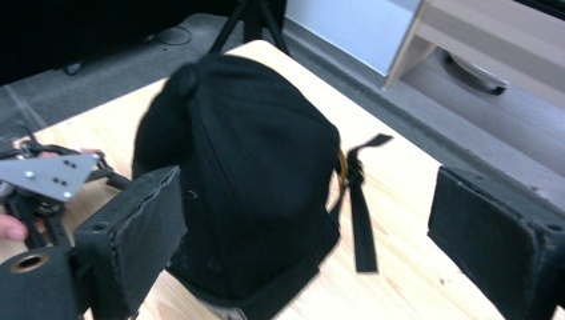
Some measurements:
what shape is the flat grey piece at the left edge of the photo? it's roughly triangular, narrowing toward the right.
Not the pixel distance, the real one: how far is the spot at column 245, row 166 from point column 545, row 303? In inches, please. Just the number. 5.0
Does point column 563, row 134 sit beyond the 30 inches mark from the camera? yes
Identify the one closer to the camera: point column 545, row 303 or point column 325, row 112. point column 545, row 303
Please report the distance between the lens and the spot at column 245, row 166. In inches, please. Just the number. 6.3
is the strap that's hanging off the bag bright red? no, the strap is black.
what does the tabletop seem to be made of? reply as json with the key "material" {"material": "wood"}
